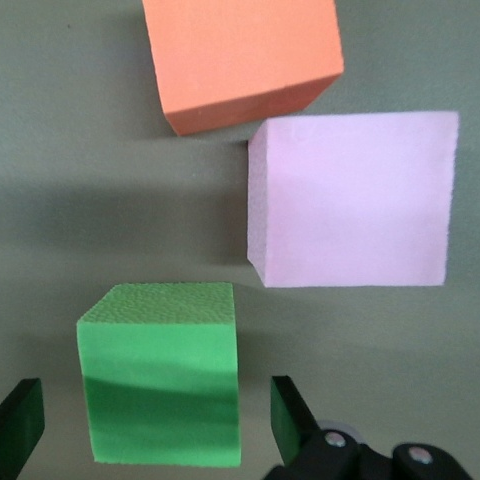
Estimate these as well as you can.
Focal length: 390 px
Query: If this photo were flipped vertically, which side would the green block @ (161, 386) be on, right or left?
Result: Left
Query: If my eyes are on the light pink block @ (351, 200) and I'm where the camera is, should I glance left or right to spot the green block @ (161, 386)?
Result: Left
Query: As the camera sees it, on which side, left or right, is the light pink block @ (351, 200) free to be touched without a sideways swipe also catching the orange cube @ (240, 56)?
Result: Right
